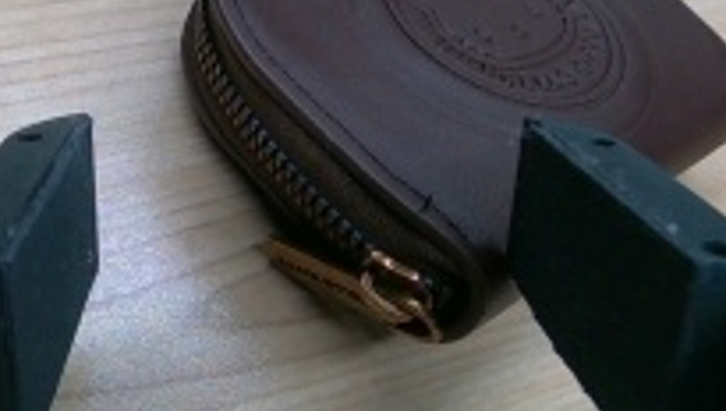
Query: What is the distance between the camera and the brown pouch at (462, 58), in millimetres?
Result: I'd estimate 137 mm.
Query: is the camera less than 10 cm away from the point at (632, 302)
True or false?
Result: True.
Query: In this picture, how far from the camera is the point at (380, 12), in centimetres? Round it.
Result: Somewhere near 13 cm.
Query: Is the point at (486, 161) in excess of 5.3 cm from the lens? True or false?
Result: True.
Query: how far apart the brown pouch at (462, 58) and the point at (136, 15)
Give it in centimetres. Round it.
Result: 7 cm
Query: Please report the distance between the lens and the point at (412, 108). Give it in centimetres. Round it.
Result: Roughly 13 cm.
